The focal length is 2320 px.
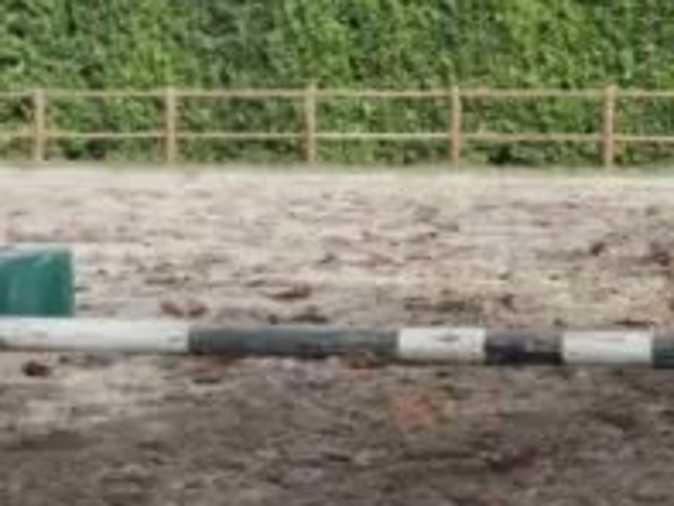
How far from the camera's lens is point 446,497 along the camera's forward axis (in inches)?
201

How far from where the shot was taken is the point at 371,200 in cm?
1678

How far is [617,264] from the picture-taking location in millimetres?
11252

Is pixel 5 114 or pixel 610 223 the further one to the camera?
pixel 5 114

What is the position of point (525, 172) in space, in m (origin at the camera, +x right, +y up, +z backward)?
(1.74, 0.74, -21.51)

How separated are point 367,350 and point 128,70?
1783 cm

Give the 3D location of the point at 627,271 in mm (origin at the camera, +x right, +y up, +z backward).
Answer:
(1364, -88, -10893)

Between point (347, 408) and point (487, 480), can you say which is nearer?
point (487, 480)

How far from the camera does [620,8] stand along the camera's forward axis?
74.8ft

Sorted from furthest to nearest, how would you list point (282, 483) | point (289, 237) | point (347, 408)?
point (289, 237), point (347, 408), point (282, 483)

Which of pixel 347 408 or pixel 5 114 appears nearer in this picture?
pixel 347 408

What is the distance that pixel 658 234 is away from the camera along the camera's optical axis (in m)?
13.2

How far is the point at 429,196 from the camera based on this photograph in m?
17.1

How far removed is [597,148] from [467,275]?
11903 mm

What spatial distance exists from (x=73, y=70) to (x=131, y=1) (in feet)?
3.15

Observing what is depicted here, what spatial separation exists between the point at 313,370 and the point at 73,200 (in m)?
9.88

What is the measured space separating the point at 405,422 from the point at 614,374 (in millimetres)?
1144

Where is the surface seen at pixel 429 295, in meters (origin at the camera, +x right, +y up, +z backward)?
(0.38, -0.18, -9.69)

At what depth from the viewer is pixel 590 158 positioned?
2251cm

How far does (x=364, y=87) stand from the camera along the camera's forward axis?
2368 centimetres

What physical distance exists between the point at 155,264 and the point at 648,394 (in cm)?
510

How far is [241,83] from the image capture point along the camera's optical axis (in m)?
24.2

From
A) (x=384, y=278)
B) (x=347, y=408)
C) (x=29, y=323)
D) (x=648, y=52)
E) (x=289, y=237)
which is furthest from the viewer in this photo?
(x=648, y=52)
